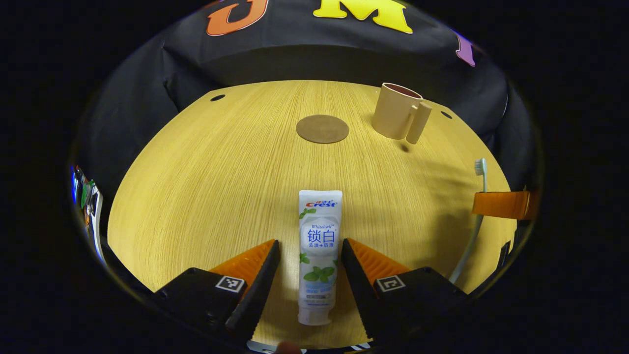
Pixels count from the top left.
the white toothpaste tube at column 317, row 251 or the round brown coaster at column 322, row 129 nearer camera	The white toothpaste tube.
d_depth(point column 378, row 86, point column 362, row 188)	289 millimeters.
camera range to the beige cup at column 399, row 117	204 millimeters.
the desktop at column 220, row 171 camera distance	183 millimeters.
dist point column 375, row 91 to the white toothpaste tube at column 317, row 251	544 millimeters.
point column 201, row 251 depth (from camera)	116 millimeters.
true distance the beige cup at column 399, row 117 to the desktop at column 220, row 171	281 millimeters.
